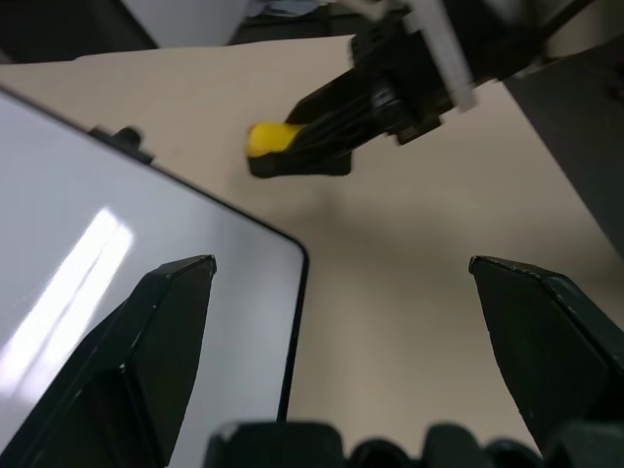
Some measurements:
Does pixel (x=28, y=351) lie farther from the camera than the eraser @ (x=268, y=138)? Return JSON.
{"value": false}
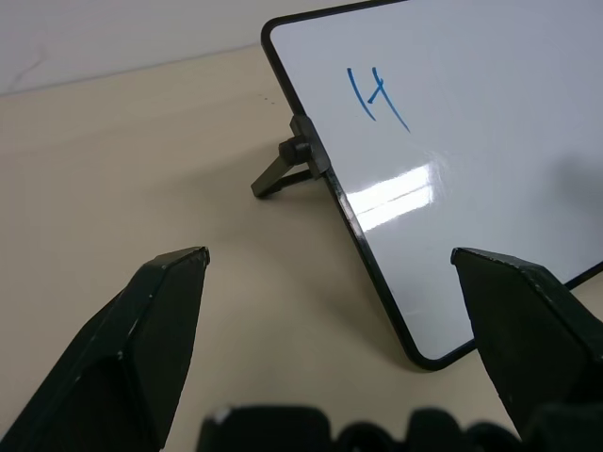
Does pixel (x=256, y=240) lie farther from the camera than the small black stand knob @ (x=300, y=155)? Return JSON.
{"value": true}
